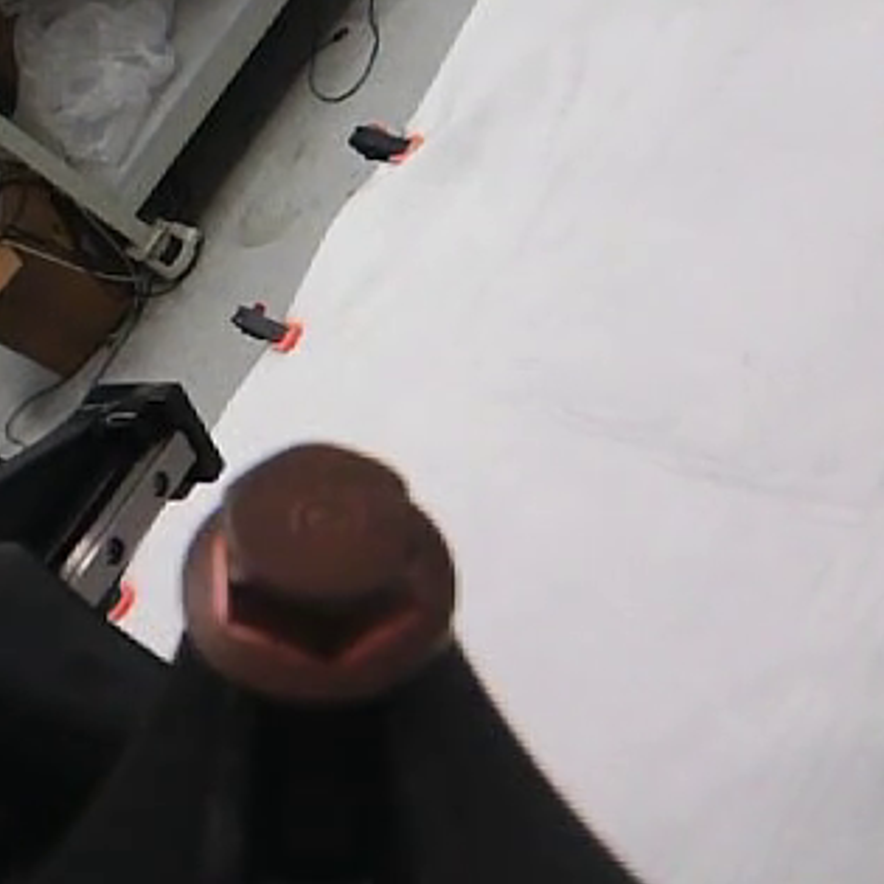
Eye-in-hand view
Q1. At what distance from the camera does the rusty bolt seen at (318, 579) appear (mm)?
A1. 98 mm

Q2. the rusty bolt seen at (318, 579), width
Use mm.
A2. 20 mm

